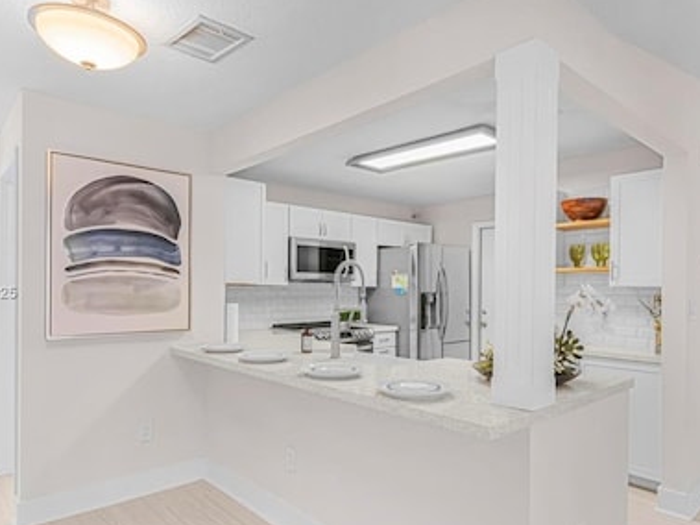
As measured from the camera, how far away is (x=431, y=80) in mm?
2117

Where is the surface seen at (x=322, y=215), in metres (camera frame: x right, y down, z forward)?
(-0.26, -0.44, 5.04)

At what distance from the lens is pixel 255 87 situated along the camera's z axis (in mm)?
2940

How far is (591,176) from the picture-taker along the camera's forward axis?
4178mm

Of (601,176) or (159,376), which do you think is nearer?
(159,376)

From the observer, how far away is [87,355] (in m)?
3.15

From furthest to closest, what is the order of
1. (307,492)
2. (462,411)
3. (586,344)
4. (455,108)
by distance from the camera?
(586,344)
(455,108)
(307,492)
(462,411)

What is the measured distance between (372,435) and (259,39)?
1863 millimetres

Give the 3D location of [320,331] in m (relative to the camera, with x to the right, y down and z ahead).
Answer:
(-0.29, 0.71, 5.13)

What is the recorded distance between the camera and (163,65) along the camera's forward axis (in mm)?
2701

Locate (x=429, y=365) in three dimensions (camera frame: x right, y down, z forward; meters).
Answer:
(0.41, 0.53, 2.58)

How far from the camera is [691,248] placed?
2897mm

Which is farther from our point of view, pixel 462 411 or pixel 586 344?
pixel 586 344

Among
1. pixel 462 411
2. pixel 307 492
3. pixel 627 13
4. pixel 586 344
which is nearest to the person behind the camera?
pixel 462 411

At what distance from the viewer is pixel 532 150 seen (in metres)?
1.74

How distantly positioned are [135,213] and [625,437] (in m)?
3.02

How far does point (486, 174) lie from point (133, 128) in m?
2.91

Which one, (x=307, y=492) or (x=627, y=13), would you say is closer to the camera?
(x=627, y=13)

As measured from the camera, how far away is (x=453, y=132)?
3493mm

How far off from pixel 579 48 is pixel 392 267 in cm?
364

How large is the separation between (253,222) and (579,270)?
2.69 meters

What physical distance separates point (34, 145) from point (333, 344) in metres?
2.03

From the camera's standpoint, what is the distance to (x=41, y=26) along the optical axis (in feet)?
6.21
